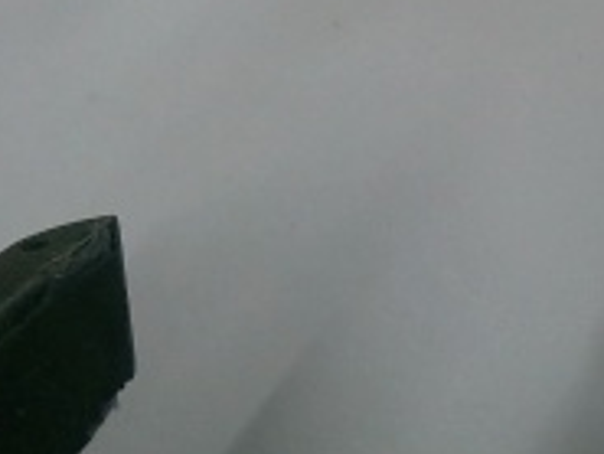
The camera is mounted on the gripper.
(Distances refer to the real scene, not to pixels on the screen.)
**Question:** How much is the distance from point (380, 21) to point (181, 60)?
**Answer:** I get 0.050 m.

**Question:** What depth would a depth sensor at the camera report for point (31, 178)?
**Answer:** About 0.158 m from the camera.

**Question:** Need to know if point (579, 370) is further from the camera than point (478, 181).
**Answer:** no

**Question:** Can you see whether point (380, 21) or point (445, 373) is farther from the camera?
**Answer:** Point (380, 21) is the more distant one.

**Question:** What's the z-distance of point (181, 60) from the camera?
**Answer:** Close to 0.173 m.

**Question:** What's the range from the camera to point (582, 80)?
**Answer:** It's about 0.163 m away.

**Question:** Calculate the distance from point (31, 178) to point (582, 80).
**Answer:** Roughly 0.126 m.

